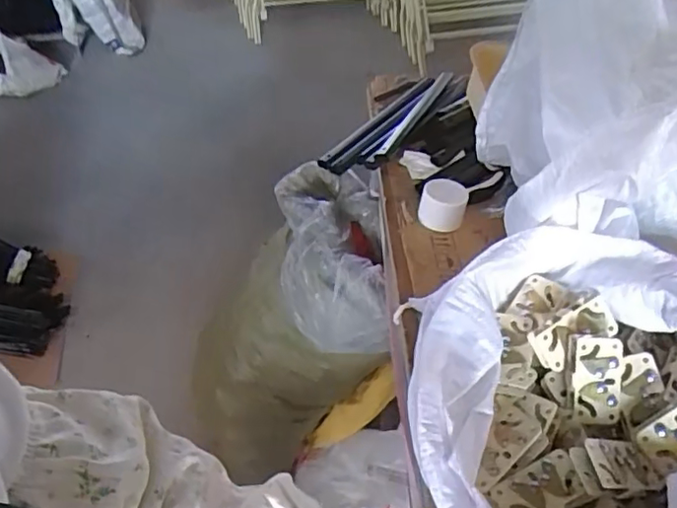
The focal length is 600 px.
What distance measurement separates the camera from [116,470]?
0.317 meters

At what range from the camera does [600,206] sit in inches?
22.94

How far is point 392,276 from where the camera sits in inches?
44.36

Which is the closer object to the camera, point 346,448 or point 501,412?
point 501,412

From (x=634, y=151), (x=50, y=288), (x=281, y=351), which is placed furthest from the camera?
(x=50, y=288)

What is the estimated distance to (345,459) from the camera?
1427 mm

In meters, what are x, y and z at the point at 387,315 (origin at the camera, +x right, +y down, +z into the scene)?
(0.093, 0.115, 1.127)

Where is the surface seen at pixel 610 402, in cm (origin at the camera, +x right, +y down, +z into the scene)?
(24.7, 13.5, 54.6)

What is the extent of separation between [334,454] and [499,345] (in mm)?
995

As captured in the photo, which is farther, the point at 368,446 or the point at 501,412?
the point at 368,446

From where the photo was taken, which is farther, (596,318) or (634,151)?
(596,318)

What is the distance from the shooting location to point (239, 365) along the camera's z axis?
1.340 m

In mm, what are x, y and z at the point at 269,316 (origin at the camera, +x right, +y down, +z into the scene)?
(-155, 139, 1341)

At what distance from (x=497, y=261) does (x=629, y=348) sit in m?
0.160

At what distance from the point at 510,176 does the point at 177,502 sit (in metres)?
0.708

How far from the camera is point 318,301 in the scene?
1222 mm

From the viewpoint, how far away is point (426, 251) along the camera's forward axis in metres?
0.849

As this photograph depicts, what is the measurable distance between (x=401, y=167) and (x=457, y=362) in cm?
49.8

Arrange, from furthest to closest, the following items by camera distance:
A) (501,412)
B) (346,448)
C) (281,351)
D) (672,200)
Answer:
(346,448)
(281,351)
(672,200)
(501,412)

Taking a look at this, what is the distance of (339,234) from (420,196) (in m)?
0.411

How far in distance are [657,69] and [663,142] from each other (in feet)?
0.257

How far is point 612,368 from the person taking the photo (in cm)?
54.7

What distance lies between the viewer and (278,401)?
137.1 centimetres
